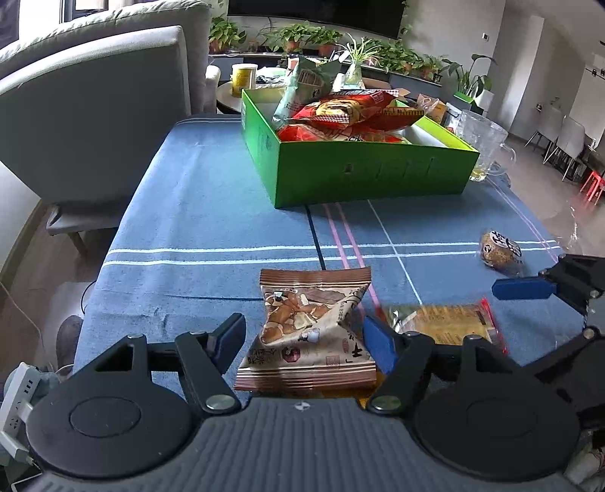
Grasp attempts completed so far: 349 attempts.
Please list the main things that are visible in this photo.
Gripper, snack packets, box, tablecloth, mug, armchair, plants, chairs
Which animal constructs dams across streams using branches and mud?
The beaver constructs dams across streams using branches and mud.
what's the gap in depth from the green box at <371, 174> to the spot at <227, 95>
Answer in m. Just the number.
0.582
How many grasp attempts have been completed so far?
A total of 349 attempts have been completed so far.
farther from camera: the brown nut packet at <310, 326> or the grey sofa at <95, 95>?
grey sofa
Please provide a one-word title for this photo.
Snacks
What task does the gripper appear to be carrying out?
Picking up a packaged snack
